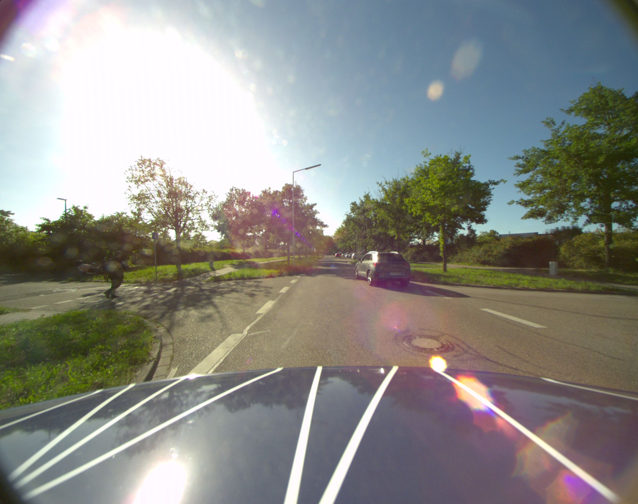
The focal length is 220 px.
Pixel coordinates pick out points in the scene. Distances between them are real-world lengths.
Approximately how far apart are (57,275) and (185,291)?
1699cm

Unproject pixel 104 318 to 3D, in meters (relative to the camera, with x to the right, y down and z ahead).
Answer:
(-5.46, 1.62, 5.68)

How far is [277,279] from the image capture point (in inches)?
560

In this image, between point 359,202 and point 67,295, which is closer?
point 67,295

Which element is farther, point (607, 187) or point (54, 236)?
point (54, 236)

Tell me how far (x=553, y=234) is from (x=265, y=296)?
87.0 ft

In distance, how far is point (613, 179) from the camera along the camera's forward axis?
11.4 metres

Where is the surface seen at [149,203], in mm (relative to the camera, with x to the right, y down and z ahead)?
(-12614, -3727, 16502)

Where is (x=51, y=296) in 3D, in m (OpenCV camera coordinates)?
(-11.87, 1.86, 9.88)

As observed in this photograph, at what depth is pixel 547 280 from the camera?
1172 centimetres

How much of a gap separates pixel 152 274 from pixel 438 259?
31.5 meters

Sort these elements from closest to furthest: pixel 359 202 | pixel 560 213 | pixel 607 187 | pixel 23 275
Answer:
pixel 607 187 → pixel 560 213 → pixel 23 275 → pixel 359 202

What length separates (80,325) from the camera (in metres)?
5.19

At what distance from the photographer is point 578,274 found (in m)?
13.8

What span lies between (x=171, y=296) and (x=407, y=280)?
9323 mm

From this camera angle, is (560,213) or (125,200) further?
(125,200)

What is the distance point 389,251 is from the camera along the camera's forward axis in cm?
5491

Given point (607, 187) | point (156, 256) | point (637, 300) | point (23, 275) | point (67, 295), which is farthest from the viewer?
point (156, 256)

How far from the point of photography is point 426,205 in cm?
1416

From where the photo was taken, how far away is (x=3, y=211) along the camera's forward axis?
20.9 m

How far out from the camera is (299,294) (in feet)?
30.4

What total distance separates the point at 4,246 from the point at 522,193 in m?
50.8

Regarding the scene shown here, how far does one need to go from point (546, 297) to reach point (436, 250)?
2422 cm
